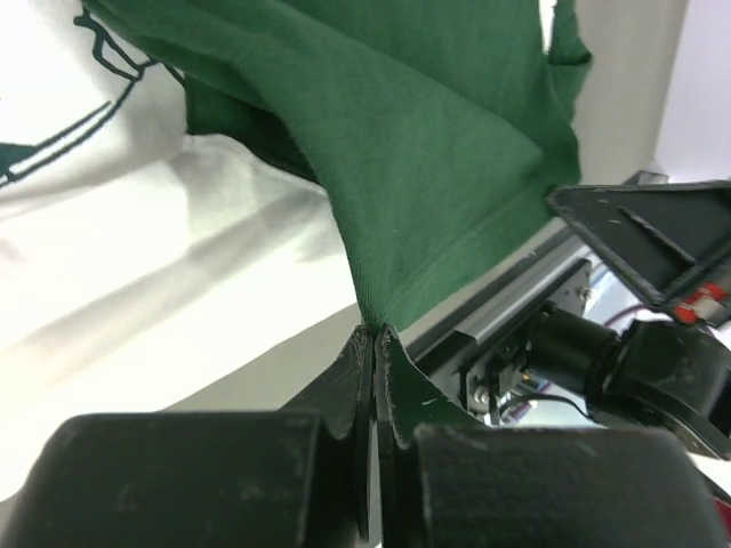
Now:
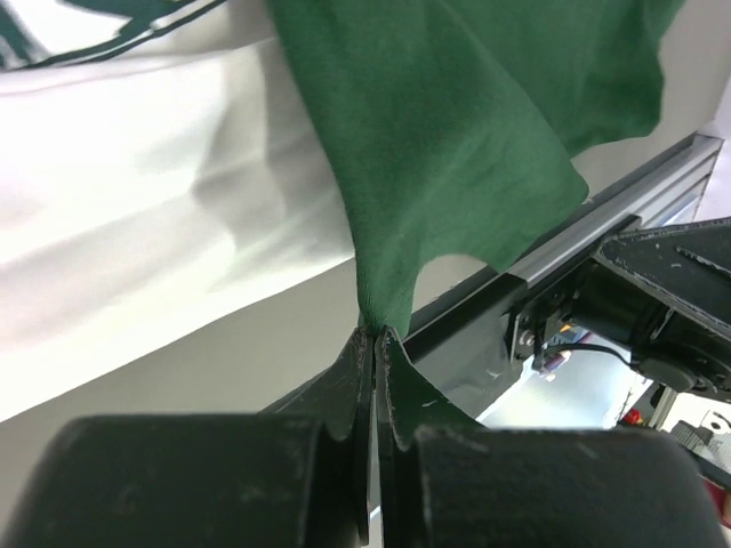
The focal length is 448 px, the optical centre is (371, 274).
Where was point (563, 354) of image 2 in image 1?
[530, 402]
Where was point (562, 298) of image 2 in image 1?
[515, 351]
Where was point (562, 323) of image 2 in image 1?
[519, 375]
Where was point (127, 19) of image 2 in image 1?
out of view
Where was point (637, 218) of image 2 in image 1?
[587, 262]
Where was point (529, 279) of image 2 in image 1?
[478, 335]
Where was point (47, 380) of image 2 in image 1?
out of view
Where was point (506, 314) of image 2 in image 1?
[457, 374]
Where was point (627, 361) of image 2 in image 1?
[583, 411]
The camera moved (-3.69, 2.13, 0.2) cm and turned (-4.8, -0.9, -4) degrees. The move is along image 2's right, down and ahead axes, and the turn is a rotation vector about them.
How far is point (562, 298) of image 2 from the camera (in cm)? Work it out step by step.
In image 1: (515, 351)
Lens distortion: small
Corrected for the turn = (515, 351) rotated by (4.8, 0.9, 4) degrees = (517, 323)
Disparity in x = 517 - 562 = -45 px
Pixels from centre = 517 - 371 = 146 px
Depth = (focal length * move right - pixels from centre * move ahead) / disparity = (448 * (-3.69) - 146 * 0.2) / (-45) = (-1653.12 - 29.2) / (-45) = -1682.32 / (-45) = 37.4 cm
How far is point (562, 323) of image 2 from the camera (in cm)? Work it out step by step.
In image 1: (519, 375)
Lens distortion: small
Corrected for the turn = (519, 375) rotated by (4.8, 0.9, 4) degrees = (518, 347)
Disparity in x = 518 - 562 = -44 px
Pixels from centre = 518 - 371 = 147 px
Depth = (focal length * move right - pixels from centre * move ahead) / disparity = (448 * (-3.69) - 147 * 0.2) / (-44) = (-1653.12 - 29.4) / (-44) = -1682.52 / (-44) = 38.2 cm
